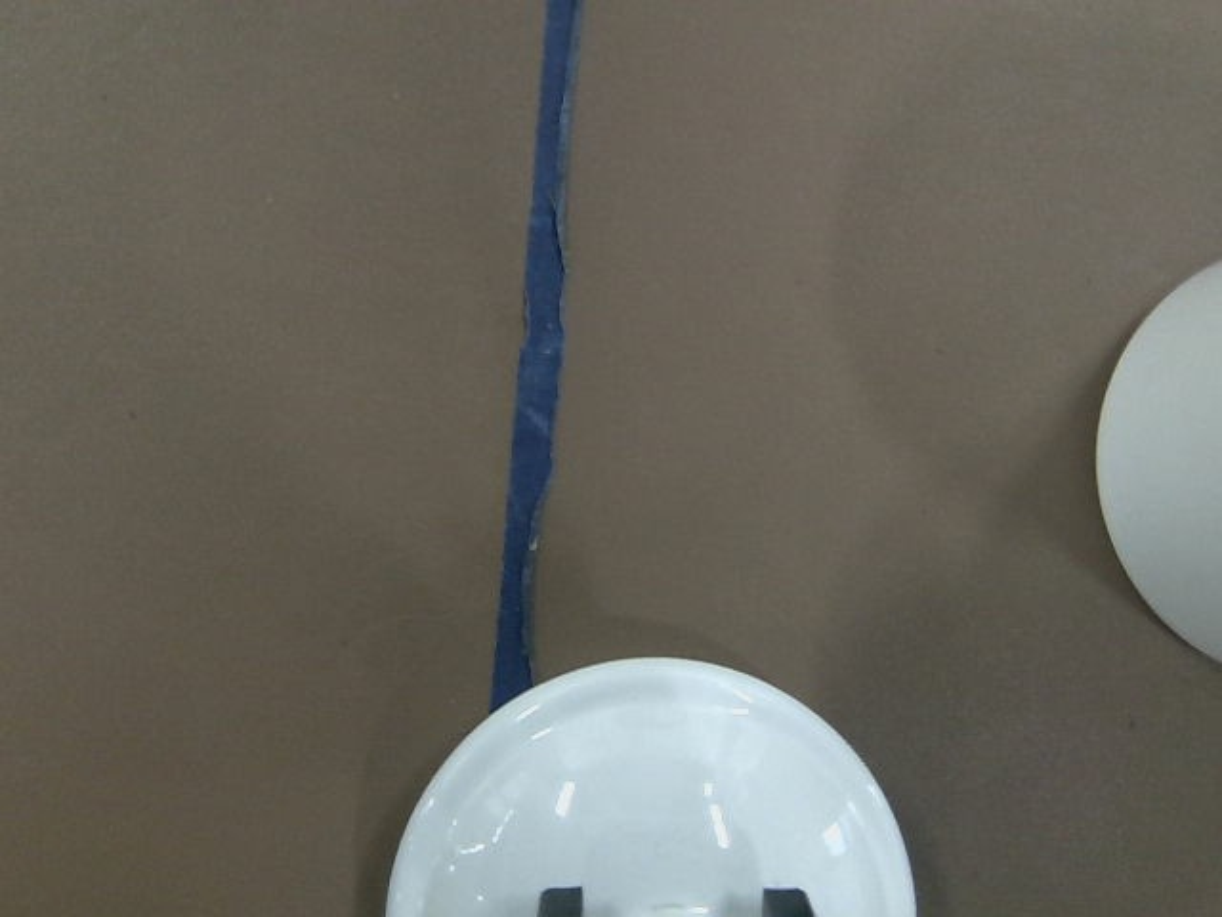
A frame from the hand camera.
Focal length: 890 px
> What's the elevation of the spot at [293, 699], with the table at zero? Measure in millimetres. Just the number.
0
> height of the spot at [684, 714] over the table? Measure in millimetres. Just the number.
17
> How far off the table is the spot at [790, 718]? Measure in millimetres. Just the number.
17
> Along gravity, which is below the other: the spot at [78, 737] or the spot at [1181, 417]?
spot at [78, 737]
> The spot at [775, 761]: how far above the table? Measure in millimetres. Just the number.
18
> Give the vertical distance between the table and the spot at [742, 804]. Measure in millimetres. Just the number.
18
